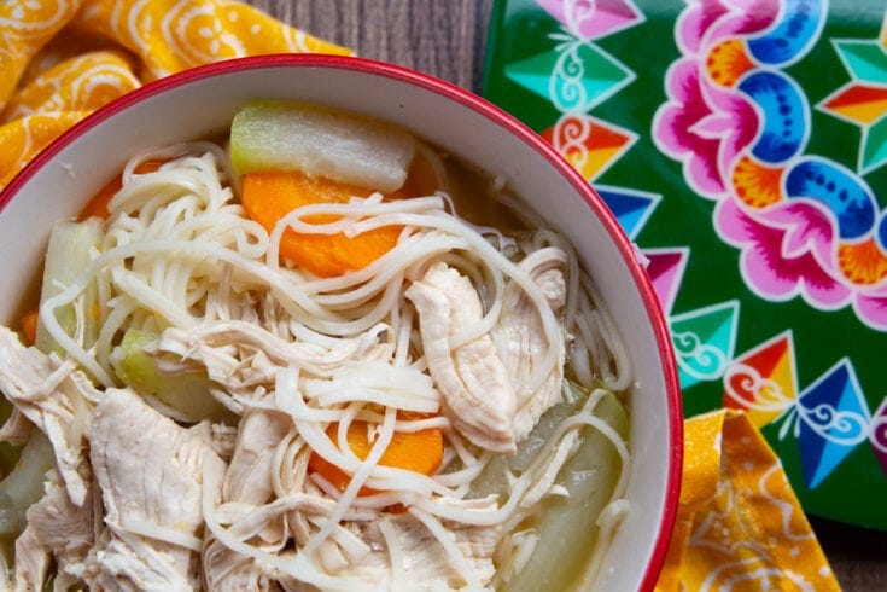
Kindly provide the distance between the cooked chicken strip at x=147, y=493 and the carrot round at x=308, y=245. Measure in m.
0.067 m
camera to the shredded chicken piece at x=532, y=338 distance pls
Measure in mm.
336 mm
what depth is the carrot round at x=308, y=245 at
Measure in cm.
33.0 cm
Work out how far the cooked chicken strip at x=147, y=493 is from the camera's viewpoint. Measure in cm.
31.7 cm
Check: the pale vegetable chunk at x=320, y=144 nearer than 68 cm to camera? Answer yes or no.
yes
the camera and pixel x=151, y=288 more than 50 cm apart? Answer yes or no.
no
